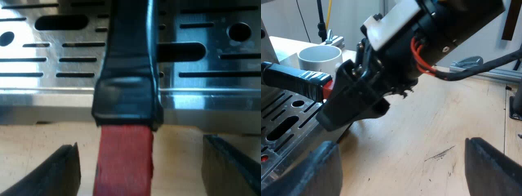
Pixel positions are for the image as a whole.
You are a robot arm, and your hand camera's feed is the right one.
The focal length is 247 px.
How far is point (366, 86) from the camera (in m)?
0.223
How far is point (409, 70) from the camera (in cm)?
21.9
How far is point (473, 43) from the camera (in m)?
1.081
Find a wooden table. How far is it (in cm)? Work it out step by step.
Position in the image: (432, 122)
Opposite edges: (346, 135), (504, 135)
Apparent span = 504 - 346 = 158 px
Physical span ≈ 27.0 cm
Depth = focal length * physical span / apparent span = 247 * 27.0 / 158 = 42.2 cm
